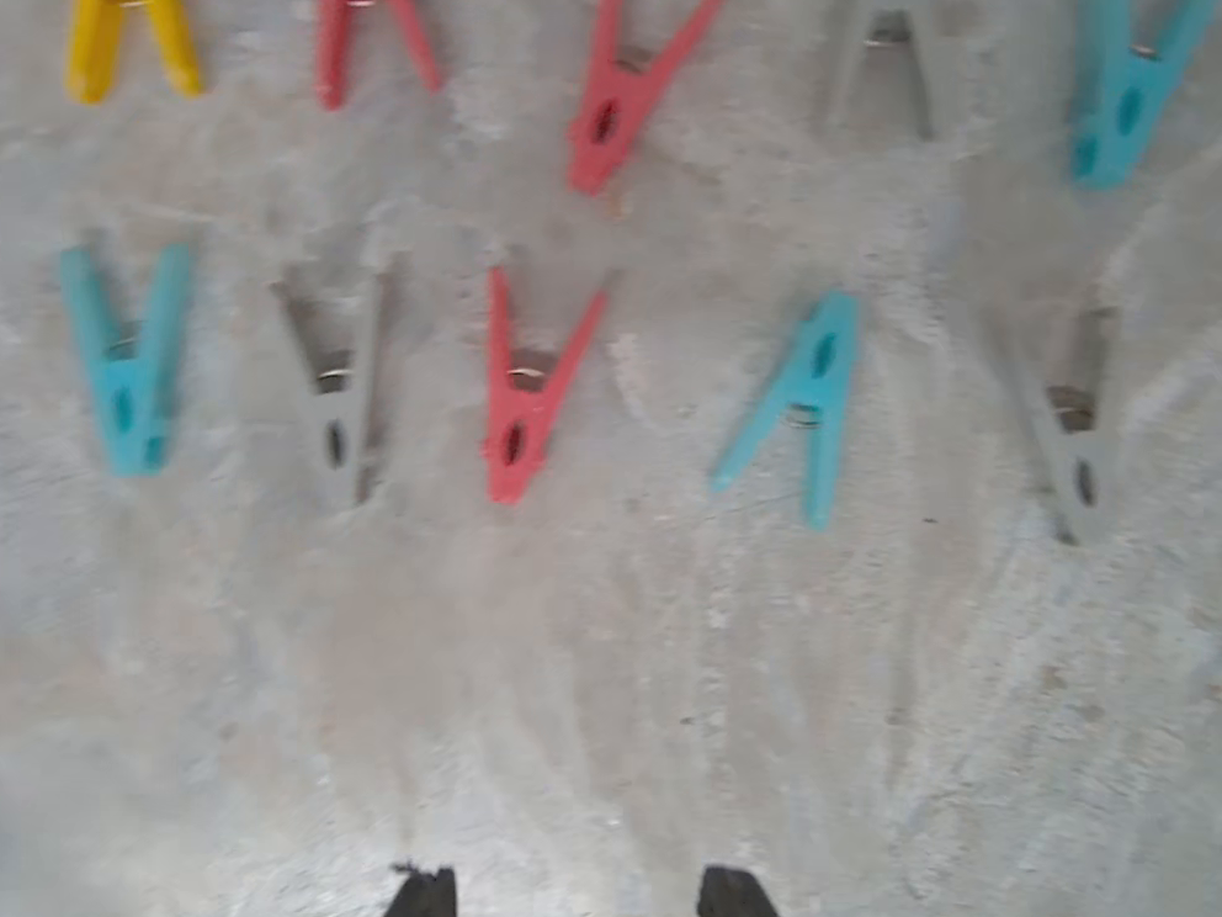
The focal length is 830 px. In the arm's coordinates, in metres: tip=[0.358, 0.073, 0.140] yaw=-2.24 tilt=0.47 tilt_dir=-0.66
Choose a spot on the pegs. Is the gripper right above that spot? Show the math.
Pegs: pixel (517, 393)
Spot straight below the gripper: (584, 638)
Error right in the image ≈ -0.017 m
Error up in the image ≈ 0.060 m
Image right, in the arm's axes = (cos(yaw), sin(yaw)) = (cos(-2.24), sin(-2.24)) = (-0.620, -0.784)
Image up, in the arm's axes = (-sin(yaw), cos(yaw)) = (0.784, -0.620)
Move = error right × image right + error up × image up = -0.017 × (-0.620, -0.784) + 0.060 × (0.784, -0.620) = (0.058, -0.024) m
Target = tip + move = (0.358, 0.073) + (0.058, -0.024) = (0.416, 0.049) m
Distance to move = √(0.058² + (-0.024)²) = 0.063 m
Lined up (within 0.02 m)? 0.063 ≥ 0.02, so no
